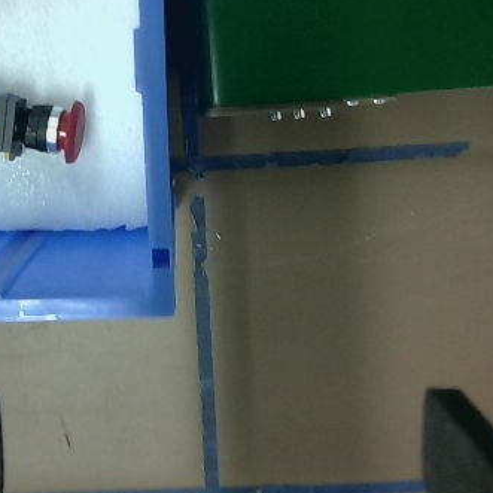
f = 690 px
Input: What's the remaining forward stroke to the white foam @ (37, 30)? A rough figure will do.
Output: 28 cm
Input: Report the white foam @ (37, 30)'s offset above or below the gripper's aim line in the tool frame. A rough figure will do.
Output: up 11 cm
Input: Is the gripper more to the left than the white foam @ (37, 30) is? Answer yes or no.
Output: no
